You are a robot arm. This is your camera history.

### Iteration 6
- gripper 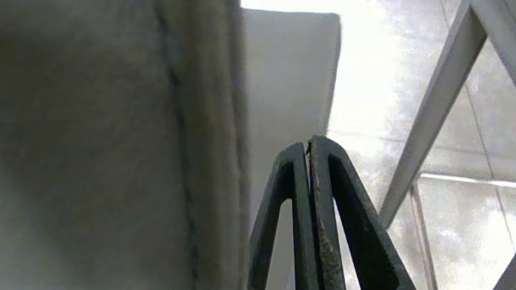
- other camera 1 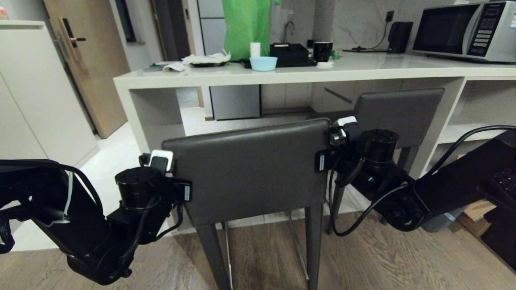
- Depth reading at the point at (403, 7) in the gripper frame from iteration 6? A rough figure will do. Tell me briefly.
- Somewhere near 1.8 m.
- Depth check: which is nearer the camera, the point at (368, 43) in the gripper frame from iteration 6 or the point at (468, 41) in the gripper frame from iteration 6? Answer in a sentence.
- The point at (468, 41) in the gripper frame from iteration 6 is in front.

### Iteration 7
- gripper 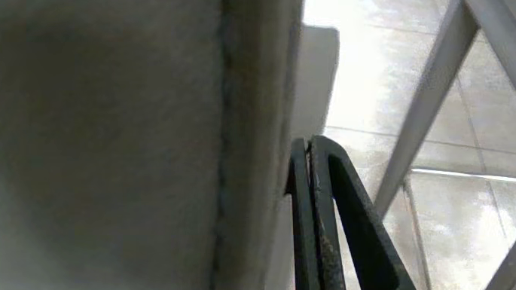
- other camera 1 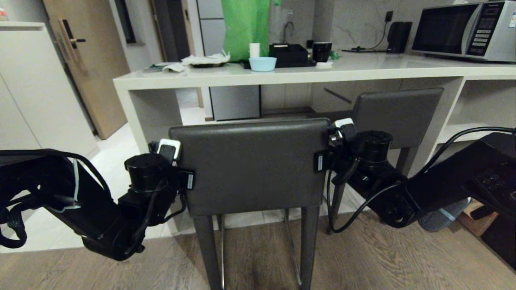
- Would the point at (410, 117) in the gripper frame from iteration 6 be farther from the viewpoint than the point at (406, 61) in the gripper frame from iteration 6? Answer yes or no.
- no
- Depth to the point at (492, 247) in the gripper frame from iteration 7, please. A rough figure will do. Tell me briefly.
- Close to 1.0 m.
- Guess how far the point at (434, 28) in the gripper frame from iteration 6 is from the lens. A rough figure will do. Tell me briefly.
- Depth: 1.7 m.
